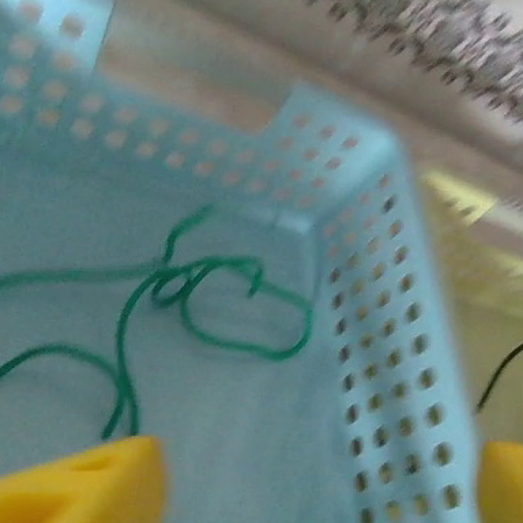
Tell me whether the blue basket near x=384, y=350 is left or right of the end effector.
right
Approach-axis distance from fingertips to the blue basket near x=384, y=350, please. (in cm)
13.1 centimeters
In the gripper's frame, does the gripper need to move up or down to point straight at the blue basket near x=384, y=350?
down
